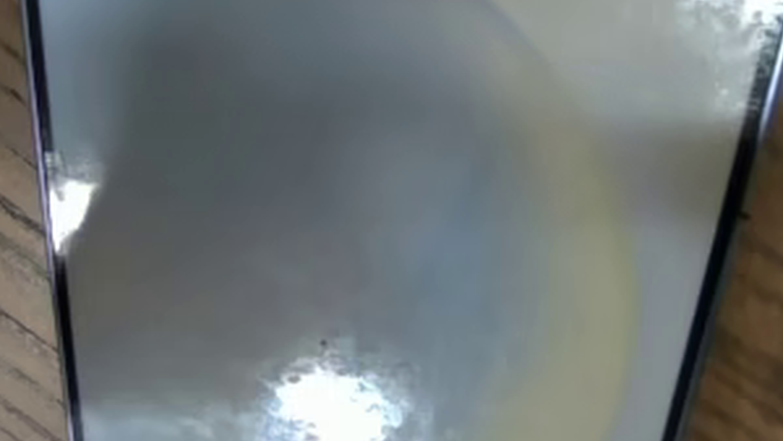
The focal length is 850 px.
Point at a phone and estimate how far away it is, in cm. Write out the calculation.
Location: (408, 202)
Edge pixels: (45, 200), (742, 200)
Span in the image = 742 - 45 = 697 px
True span ≈ 7.7 cm
Depth = focal length × true span / span in the image = 850 × 7.7 / 697 = 9.4 cm
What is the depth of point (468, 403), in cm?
10.1
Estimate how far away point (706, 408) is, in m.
0.11
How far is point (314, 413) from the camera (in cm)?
10.3
